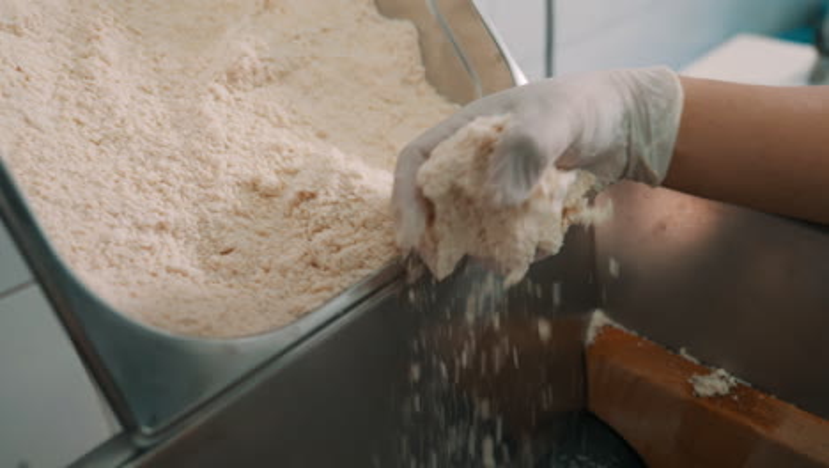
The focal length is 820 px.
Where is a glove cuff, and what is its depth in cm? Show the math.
Pixel: (652, 123)
Edges: (647, 183), (656, 68)
Size in the image = sqrt((656 - 647)**2 + (183 - 68)**2) = 115 px
True size ~ 7.2 cm
Distance = focal length * true size / size in the image = 820 * 7.2 / 115 = 51.3 cm
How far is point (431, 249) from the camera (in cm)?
43.1
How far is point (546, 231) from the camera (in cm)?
42.4
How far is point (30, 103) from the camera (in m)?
0.434
